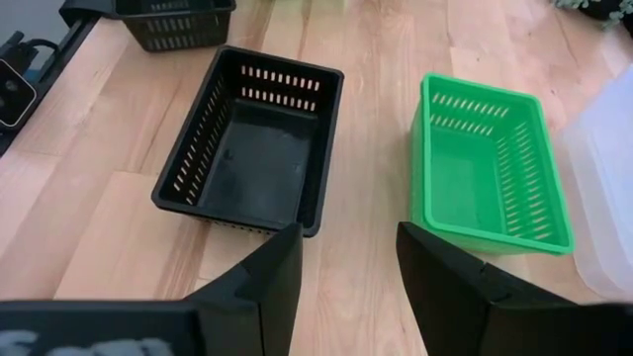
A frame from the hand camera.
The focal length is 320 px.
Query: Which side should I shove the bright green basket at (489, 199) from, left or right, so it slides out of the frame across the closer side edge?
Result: left
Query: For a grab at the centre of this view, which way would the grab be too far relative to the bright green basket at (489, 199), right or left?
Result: left
